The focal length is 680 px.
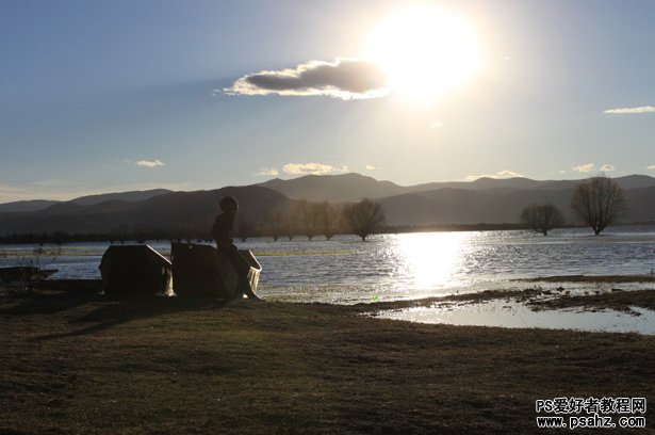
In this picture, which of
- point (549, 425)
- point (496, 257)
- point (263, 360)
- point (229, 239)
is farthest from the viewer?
point (496, 257)

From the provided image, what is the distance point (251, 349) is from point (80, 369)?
10.9 ft

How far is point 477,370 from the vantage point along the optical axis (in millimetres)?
11805

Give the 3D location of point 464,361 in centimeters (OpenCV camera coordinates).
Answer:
(257, 270, 1261)

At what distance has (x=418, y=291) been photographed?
110 feet

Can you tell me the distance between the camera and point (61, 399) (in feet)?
29.7

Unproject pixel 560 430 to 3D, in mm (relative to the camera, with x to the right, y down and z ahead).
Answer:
(2837, 2584, 8211)

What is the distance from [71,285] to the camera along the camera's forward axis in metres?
23.6

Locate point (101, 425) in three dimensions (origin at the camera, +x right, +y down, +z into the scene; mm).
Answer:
(-2663, 2455, 7961)

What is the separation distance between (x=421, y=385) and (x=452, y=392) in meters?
0.74

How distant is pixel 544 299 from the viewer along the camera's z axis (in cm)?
2680

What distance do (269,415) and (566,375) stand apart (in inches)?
213

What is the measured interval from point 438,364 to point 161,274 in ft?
38.5

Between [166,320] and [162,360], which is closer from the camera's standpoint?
[162,360]

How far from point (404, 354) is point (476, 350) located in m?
1.62

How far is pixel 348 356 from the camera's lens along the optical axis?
12914mm

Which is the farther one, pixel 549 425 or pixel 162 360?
pixel 162 360

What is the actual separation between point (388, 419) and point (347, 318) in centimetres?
1084

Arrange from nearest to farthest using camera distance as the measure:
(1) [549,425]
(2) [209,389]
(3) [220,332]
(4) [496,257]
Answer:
1. (1) [549,425]
2. (2) [209,389]
3. (3) [220,332]
4. (4) [496,257]

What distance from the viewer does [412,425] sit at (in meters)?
8.13

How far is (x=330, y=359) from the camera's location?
494 inches

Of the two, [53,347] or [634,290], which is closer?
[53,347]

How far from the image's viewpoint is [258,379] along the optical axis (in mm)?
10742
